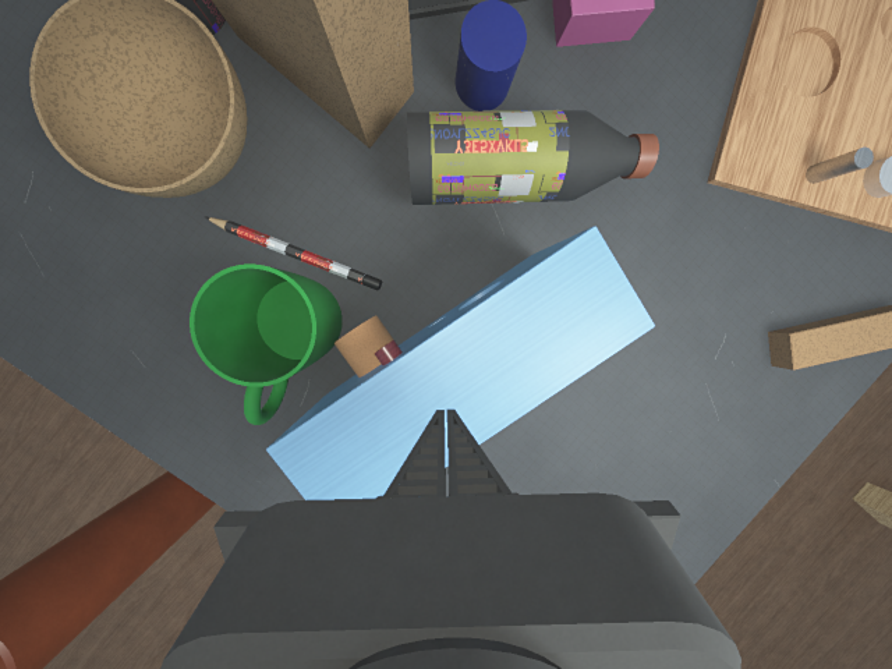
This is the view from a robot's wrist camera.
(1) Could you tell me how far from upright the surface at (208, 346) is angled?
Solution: Roughly 1 deg.
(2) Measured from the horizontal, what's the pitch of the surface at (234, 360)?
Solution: Roughly 89 deg.
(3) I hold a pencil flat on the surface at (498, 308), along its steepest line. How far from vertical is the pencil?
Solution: Roughly 90 deg.
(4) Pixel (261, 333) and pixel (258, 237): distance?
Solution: Roughly 3.0 inches.
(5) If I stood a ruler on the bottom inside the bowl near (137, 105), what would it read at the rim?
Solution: Roughly 1.8 inches.
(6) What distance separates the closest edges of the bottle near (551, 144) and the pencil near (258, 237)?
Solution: Roughly 2.5 inches.
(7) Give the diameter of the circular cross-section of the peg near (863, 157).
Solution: Roughly 0.6 inches.
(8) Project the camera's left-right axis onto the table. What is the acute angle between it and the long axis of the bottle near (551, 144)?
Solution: Roughly 2 deg.
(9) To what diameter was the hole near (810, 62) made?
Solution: Roughly 2.1 inches.
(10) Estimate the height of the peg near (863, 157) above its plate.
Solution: Roughly 1.3 inches.
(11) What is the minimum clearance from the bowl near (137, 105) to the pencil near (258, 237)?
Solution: Roughly 0.8 inches.
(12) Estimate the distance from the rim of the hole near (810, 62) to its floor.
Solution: Roughly 0.2 inches.
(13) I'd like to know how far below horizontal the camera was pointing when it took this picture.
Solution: Roughly 84 deg.
